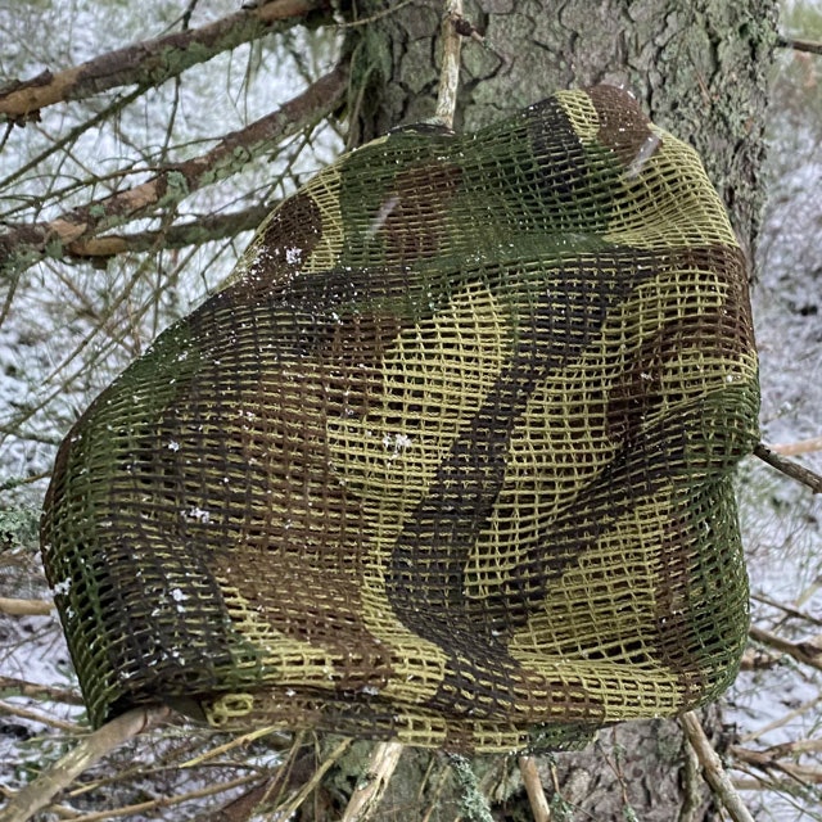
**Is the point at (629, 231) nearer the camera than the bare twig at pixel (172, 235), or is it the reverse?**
It looks like the point at (629, 231) is nearer.

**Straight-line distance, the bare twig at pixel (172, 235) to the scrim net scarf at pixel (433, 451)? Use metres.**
Estimated: 0.271 metres.

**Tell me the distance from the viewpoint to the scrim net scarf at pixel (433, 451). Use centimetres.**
Estimated at 55.9 centimetres.

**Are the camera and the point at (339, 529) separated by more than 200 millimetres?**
Yes.

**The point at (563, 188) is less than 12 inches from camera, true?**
No.

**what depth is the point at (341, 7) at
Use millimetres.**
I'd say 741 millimetres.

